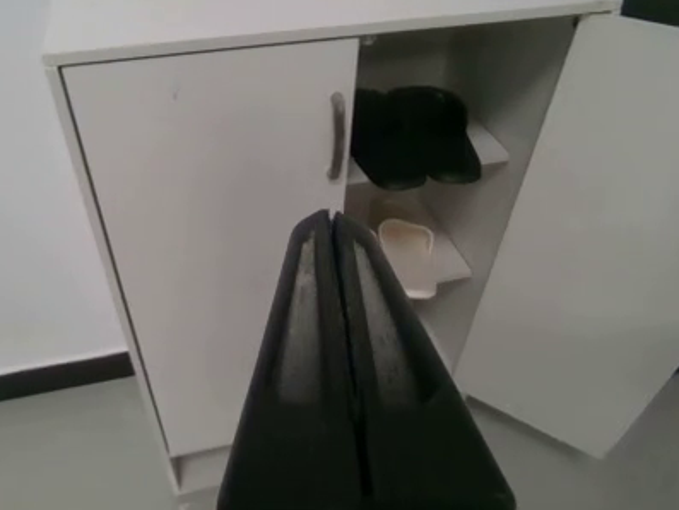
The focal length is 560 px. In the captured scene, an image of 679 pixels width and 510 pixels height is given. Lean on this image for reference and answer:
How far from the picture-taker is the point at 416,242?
0.784 m

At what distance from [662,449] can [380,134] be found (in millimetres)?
754

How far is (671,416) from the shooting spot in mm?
1029

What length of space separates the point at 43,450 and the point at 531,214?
78.8 cm

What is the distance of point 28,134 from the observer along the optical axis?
0.631 metres

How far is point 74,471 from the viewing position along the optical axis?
0.836 m

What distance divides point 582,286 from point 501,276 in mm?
85

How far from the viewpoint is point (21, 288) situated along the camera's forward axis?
2.539ft

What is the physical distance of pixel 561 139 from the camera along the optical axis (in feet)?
1.834

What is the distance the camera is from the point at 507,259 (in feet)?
2.185

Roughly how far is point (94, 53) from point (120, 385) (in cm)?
72.6

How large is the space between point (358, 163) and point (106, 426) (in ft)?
2.027

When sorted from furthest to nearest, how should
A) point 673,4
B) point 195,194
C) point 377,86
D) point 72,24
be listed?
point 377,86 → point 673,4 → point 195,194 → point 72,24

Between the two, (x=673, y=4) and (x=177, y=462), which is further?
(x=177, y=462)

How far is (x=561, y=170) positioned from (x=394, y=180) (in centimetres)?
16.3

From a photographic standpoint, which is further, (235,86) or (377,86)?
(377,86)

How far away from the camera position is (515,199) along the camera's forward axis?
621 millimetres

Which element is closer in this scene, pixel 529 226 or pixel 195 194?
pixel 195 194

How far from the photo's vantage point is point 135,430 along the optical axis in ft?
2.937

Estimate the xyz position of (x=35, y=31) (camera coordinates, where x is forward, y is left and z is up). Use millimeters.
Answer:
(560, 316, 232)

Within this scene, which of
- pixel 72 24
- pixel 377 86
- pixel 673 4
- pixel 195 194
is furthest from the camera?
pixel 377 86

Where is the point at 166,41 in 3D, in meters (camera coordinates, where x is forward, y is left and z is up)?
(0.365, 0.114, 0.141)

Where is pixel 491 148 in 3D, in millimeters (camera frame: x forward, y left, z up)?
(659, -170, 121)
